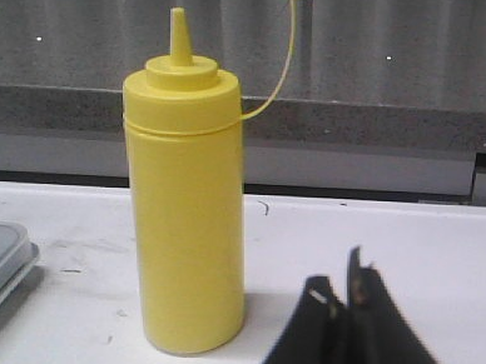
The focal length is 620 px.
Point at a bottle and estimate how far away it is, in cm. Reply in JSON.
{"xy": [182, 116], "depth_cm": 30.9}
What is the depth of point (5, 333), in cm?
38.2
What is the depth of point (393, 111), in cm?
52.3
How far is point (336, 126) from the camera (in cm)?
53.1
